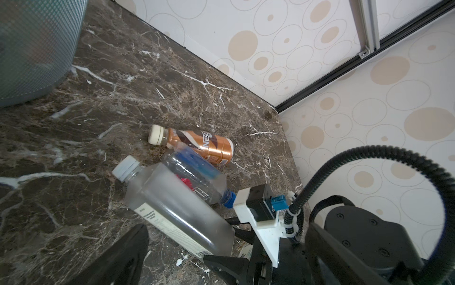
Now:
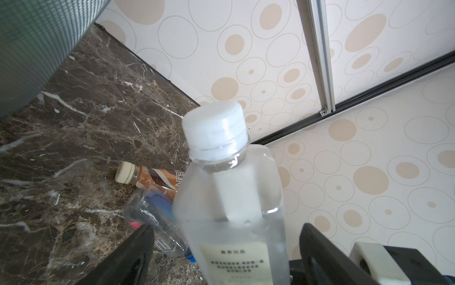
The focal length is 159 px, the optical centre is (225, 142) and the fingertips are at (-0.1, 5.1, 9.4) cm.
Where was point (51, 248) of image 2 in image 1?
[108, 194]
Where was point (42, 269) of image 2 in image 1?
[105, 209]
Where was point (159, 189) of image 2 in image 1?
[189, 147]
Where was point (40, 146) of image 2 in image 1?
[82, 113]
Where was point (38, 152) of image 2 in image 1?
[82, 118]
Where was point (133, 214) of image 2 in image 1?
[170, 168]
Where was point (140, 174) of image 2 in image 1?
[169, 136]
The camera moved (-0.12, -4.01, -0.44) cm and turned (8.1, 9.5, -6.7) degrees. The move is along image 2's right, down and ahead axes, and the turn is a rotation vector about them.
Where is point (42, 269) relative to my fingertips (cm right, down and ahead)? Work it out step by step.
Same point in image 1: (105, 209)
Lens distortion: small
With the camera's turn undone = (105, 209) rotated by (-8.1, -9.5, 6.7) degrees = (34, 232)
Parallax in y = 232 − 269 = -37 px
Pixels from centre = 232 − 142 = 90 px
Depth = (focal length × move down − pixels from centre × move ahead) / parallax = (159 × (-4.01) − 90 × (-0.44)) / (-37) = (-637.59 − (-39.6)) / (-37) = -597.99 / (-37) = 16.2 cm
Right of the camera ≈ -18.8 cm
Down from the camera ≈ 12.1 cm
From the fingertips = (right, down, depth) − fingertips = (-18.8, 12.1, 16.2) − (-0.1, 5.1, 9.4) = (-18.7, 7.0, 6.8) cm
Would closing now pinch that exact spot? no
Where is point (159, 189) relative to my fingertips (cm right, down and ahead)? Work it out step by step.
Same point in image 1: (189, 147)
Lens distortion: small, but non-square pixels can throw off triangulation
Depth ≈ 27.1 cm
Right of the camera ≈ -11.3 cm
Down from the camera ≈ 7.4 cm
From the fingertips = (right, down, depth) − fingertips = (-11.3, 7.4, 27.1) − (-0.1, 5.1, 9.4) = (-11.2, 2.3, 17.7) cm
Would closing now pinch that exact spot? no
